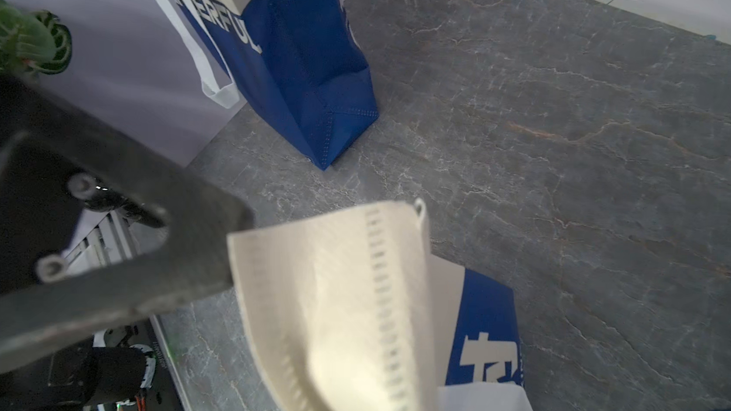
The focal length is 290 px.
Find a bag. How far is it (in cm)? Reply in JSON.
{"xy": [277, 38], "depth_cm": 28.3}
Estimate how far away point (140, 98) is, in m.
0.469
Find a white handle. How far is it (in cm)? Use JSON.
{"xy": [213, 92], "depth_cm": 34.8}
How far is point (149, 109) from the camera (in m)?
0.482
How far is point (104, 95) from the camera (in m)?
0.444
